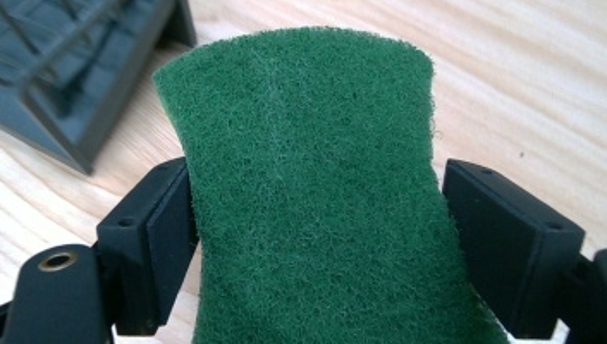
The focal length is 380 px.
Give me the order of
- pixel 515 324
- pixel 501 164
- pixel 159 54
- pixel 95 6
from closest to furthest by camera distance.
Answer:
pixel 515 324
pixel 95 6
pixel 501 164
pixel 159 54

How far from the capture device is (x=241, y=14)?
22.7 cm

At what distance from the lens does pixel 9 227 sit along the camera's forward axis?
160 mm

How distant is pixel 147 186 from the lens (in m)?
0.081

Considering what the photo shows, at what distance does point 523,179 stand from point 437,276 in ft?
0.422

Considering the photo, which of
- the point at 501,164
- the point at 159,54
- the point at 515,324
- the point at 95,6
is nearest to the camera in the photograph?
the point at 515,324

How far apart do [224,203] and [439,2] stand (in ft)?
0.725

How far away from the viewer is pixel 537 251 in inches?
2.68

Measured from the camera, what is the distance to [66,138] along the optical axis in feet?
0.499

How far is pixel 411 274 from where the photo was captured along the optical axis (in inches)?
3.16

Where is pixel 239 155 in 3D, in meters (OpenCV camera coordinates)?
(-0.014, -0.004, 0.083)

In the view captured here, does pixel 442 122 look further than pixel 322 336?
Yes

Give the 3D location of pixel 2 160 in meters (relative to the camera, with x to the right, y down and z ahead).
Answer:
(-0.146, -0.005, 0.174)

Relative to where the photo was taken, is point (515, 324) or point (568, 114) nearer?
point (515, 324)

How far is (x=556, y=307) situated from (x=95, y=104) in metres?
0.176

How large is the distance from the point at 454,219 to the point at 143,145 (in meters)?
0.149

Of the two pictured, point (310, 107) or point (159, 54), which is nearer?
point (310, 107)

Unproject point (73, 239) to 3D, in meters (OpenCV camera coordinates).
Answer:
(-0.100, 0.030, 0.158)

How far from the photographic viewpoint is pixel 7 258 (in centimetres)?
15.4

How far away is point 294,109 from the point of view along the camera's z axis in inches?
3.34

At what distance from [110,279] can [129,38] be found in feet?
0.462

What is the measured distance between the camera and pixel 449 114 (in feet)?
0.654
